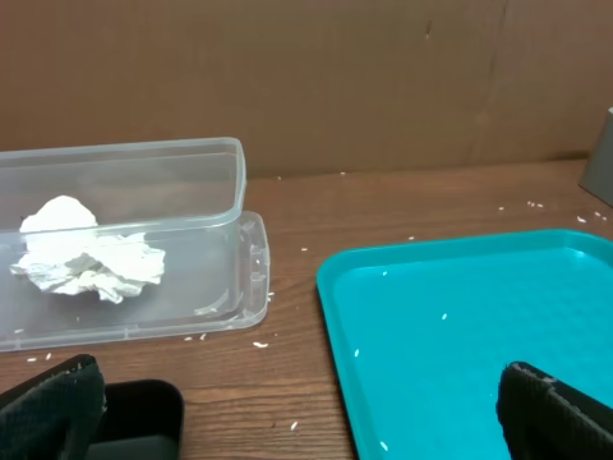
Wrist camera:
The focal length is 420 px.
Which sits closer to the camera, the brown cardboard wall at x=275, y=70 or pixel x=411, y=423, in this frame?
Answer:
In this photo, of the brown cardboard wall at x=275, y=70 and pixel x=411, y=423, the one closer to the camera is pixel x=411, y=423.
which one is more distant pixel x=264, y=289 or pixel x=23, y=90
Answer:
Of pixel x=264, y=289 and pixel x=23, y=90, the one with the larger depth is pixel x=23, y=90.
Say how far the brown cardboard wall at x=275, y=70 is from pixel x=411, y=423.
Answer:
distance from the brown cardboard wall at x=275, y=70 to pixel x=411, y=423 is roughly 444 mm
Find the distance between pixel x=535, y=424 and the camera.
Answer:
From where the picture was taken, pixel x=535, y=424 is about 82 mm away.
